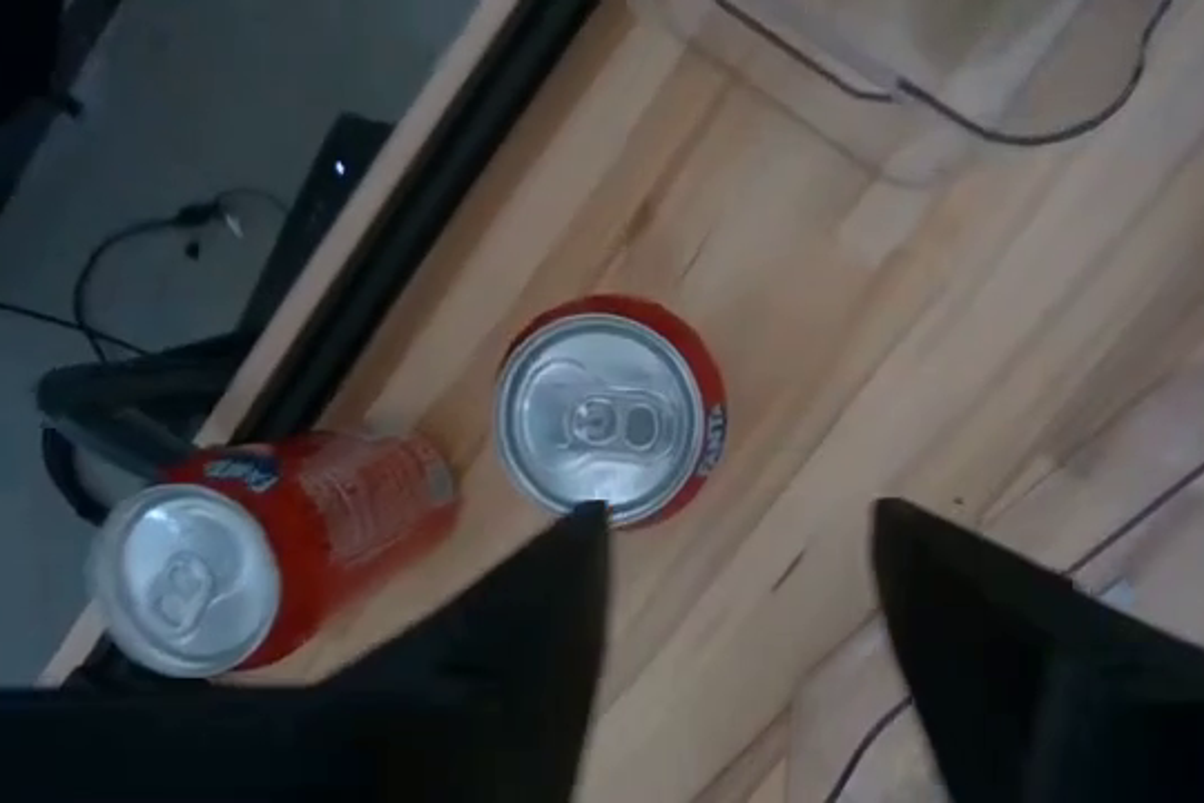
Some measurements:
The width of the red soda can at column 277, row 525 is 2.4 inches.
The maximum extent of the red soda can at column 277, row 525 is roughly 4.8 inches.
